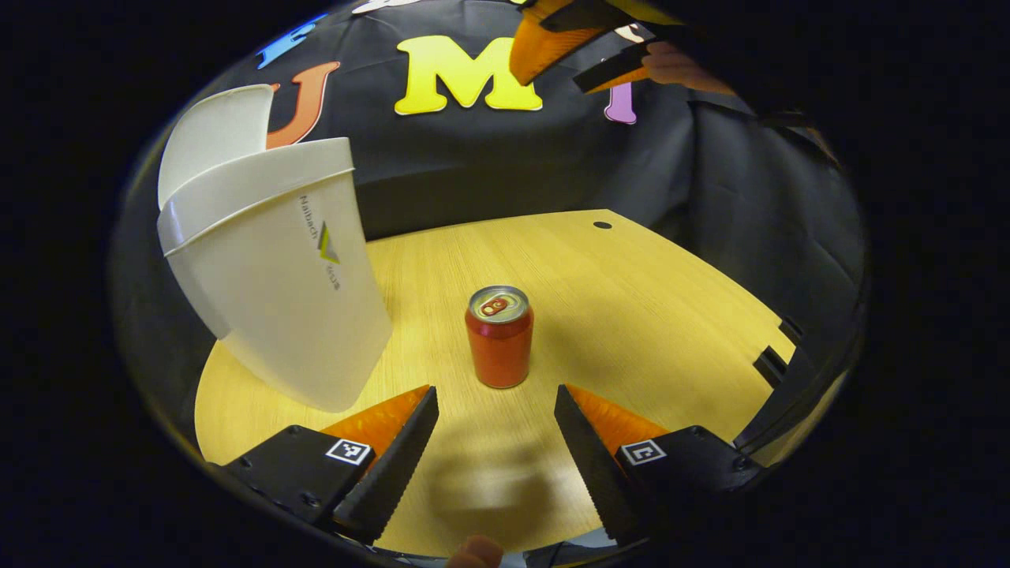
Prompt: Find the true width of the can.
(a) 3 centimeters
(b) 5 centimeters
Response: b

